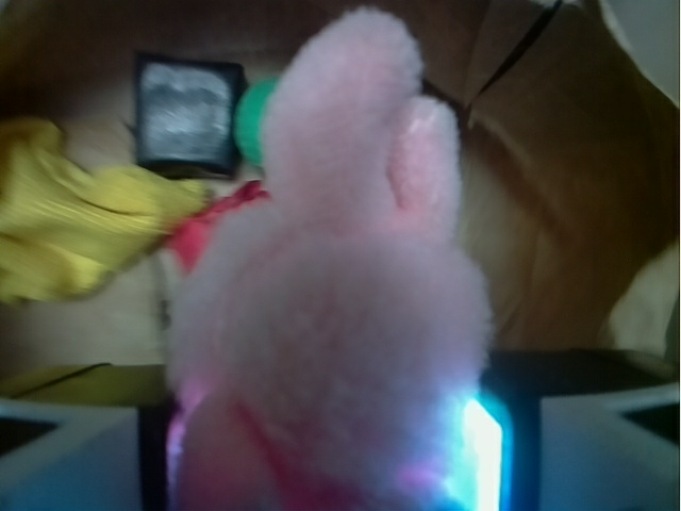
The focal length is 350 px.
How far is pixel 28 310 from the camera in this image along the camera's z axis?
156mm

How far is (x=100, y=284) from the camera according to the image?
160 mm

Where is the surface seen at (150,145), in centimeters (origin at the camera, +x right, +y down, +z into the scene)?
(-7.1, -4.8, 14.2)

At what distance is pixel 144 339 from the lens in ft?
0.547

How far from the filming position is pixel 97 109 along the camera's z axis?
5.87 inches

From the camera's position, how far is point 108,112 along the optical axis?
150mm

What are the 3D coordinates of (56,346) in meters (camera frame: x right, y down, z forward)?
(-0.128, 0.041, 0.160)

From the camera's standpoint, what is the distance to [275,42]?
0.155 meters

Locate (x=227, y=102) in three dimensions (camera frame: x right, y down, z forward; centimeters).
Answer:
(-4.0, -6.5, 14.3)

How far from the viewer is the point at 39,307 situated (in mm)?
157

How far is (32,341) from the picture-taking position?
0.158 meters

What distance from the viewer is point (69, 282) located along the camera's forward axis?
6.01 inches
